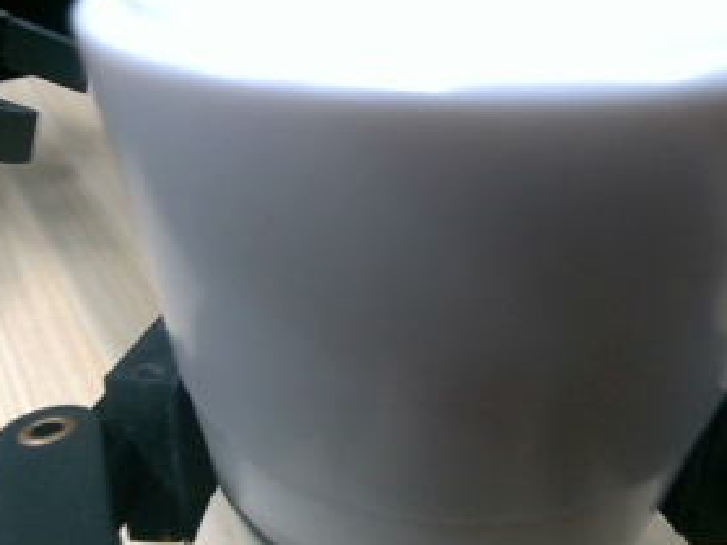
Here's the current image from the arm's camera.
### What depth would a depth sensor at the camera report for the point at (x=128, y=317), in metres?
0.206

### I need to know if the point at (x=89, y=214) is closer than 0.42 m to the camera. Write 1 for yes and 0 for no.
1

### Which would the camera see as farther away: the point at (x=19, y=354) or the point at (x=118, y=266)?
point at (x=118, y=266)

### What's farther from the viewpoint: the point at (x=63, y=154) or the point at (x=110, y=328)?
point at (x=63, y=154)

